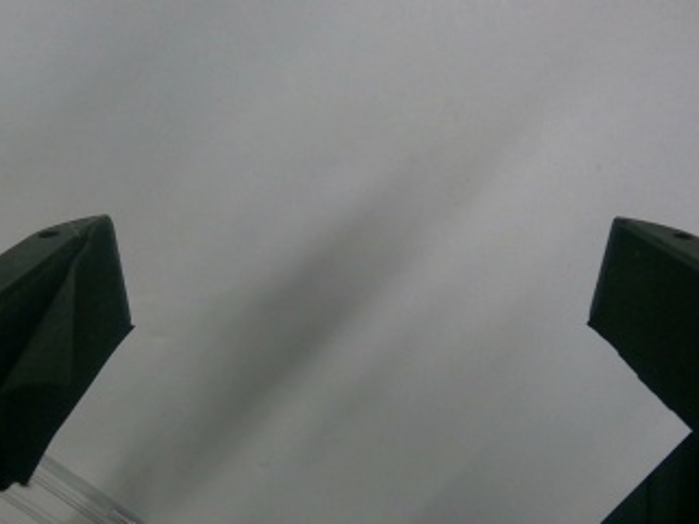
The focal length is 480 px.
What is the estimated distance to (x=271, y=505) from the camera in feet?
0.525

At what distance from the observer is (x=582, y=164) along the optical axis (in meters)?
0.158

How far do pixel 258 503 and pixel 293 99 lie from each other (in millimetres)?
133

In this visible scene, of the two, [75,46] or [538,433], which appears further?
[538,433]

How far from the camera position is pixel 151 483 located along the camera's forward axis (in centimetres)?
15.3

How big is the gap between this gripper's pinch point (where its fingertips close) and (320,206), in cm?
4.4

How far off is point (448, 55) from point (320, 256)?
0.074m

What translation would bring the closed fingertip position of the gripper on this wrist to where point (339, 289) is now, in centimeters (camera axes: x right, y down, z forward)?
(-0.5, 1.3, 4.5)

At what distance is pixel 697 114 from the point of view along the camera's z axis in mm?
161

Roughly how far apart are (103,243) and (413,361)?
0.354 feet

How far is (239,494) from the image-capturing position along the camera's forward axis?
158 mm

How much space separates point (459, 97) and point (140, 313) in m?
0.120

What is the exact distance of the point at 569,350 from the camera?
167 mm

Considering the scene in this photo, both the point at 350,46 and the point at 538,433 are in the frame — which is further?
the point at 538,433

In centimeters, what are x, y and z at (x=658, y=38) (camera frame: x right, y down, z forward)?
(10.0, -7.3, 15.5)

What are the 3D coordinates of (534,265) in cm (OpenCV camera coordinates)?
(6.2, 0.1, 16.1)

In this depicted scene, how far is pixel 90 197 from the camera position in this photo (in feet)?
0.454

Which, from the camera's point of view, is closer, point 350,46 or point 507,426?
point 350,46

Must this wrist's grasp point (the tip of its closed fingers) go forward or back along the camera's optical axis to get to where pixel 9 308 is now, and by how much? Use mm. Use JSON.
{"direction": "back", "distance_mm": 49}

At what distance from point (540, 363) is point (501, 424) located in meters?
0.026

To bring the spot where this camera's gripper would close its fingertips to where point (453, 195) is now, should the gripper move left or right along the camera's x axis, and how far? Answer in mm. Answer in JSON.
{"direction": "right", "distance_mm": 31}

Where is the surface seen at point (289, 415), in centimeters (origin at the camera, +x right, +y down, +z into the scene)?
(-2.0, 5.1, 15.6)

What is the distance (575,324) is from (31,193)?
0.587 feet

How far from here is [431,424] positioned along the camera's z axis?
0.164 meters

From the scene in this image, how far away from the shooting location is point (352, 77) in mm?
144
